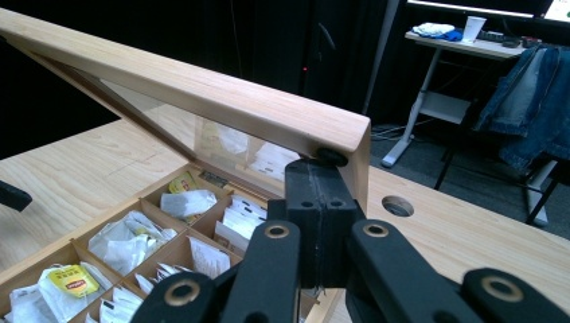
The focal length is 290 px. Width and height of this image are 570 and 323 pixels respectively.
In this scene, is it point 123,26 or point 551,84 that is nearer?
point 123,26

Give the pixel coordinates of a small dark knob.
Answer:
(331, 156)

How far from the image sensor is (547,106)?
1.167 metres

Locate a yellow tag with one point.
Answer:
[71,280]

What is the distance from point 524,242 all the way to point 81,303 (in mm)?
541

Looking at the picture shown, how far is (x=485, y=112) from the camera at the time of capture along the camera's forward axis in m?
1.312

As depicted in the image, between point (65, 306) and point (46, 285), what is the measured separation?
0.077 feet

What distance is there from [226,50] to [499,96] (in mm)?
1247

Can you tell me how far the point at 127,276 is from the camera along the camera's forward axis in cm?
23.0

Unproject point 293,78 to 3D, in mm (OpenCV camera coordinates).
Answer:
(54, -484, 1714)

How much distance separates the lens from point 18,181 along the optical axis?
0.415 metres

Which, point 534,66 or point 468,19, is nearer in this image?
point 534,66

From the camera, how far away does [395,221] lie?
0.428 metres

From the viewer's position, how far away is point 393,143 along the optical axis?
6.877ft

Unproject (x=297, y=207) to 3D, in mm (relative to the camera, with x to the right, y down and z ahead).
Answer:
(3, 12, 76)

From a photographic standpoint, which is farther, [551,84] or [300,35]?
[300,35]

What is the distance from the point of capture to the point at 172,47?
1133 millimetres

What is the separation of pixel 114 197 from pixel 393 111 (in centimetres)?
227.4

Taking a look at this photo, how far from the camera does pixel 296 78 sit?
1711mm
